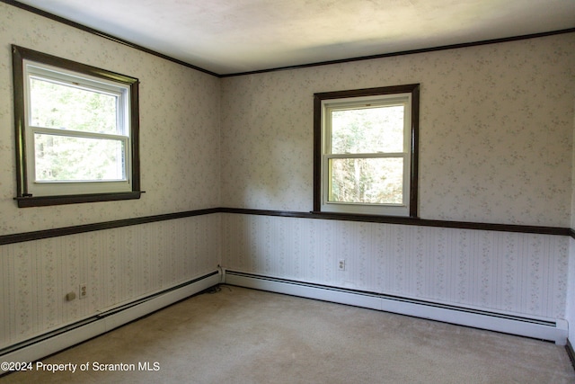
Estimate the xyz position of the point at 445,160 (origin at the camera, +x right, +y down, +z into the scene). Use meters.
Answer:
(1.47, -0.29, 3.47)

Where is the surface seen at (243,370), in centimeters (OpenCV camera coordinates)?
(-30, 124, 259)

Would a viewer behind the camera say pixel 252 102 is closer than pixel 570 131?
No

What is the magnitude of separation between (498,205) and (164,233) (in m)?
3.18

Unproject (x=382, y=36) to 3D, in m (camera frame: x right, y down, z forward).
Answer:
(0.81, -1.34, 3.21)

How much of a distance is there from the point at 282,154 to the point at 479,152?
1.99m

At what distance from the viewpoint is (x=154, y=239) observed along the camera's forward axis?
3.72m

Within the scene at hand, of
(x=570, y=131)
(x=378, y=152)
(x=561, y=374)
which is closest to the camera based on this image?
(x=561, y=374)

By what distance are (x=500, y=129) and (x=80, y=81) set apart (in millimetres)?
3574

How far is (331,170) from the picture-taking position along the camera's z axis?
13.3ft

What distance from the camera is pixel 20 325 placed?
2631 millimetres

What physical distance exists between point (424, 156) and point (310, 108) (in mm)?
1305

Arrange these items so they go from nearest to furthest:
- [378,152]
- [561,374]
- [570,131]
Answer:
1. [561,374]
2. [570,131]
3. [378,152]

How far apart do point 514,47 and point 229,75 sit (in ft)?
9.69

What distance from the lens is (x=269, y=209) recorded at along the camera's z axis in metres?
4.35

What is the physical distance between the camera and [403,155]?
12.0ft

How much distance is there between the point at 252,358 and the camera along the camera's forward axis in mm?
2768

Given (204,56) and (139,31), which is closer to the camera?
(139,31)

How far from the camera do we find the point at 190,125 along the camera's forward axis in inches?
163

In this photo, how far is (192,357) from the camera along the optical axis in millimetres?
2773

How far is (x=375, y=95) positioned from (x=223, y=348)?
2.72 metres

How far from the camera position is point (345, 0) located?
2.52 meters

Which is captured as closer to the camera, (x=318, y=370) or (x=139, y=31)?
(x=318, y=370)
